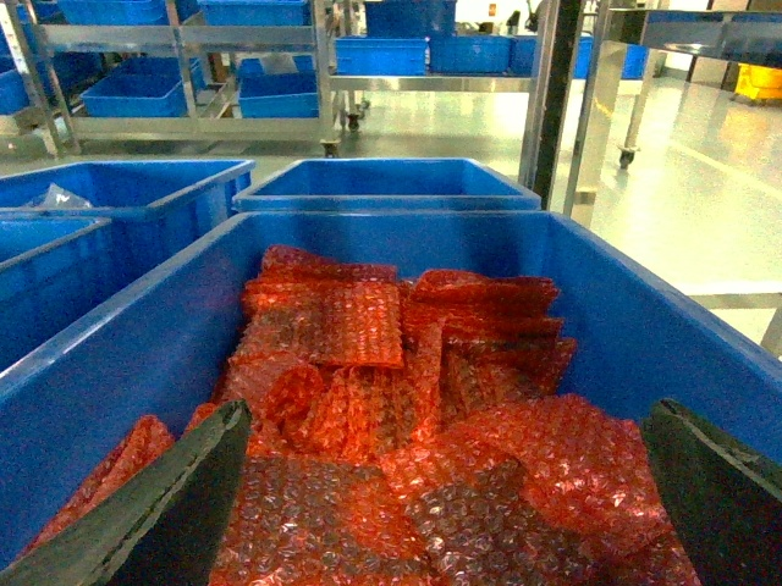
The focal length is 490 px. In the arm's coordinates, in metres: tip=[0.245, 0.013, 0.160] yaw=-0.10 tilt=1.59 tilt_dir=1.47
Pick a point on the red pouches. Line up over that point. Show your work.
Red pouches: pixel (368, 368)
Going straight down, the gripper lands: below the image
Error right in the image: about -0.035 m
Error up in the image: about 0.232 m
Image right, in the arm's axes = (cos(yaw), sin(yaw)) = (cos(-0.10), sin(-0.10)) = (0.995, -0.100)
Image up, in the arm's axes = (-sin(yaw), cos(yaw)) = (0.100, 0.995)
Move = error right * image right + error up * image up = -0.035 * (0.995, -0.100) + 0.232 * (0.100, 0.995) = (-0.012, 0.234) m
Goal = tip + move = (0.245, 0.013) + (-0.012, 0.234) = (0.233, 0.247) m
Length of the move = sqrt((-0.012)^2 + 0.234^2) = 0.234 m
Lined up to begin with (within 0.02 m)? 0.234 >= 0.02, so no
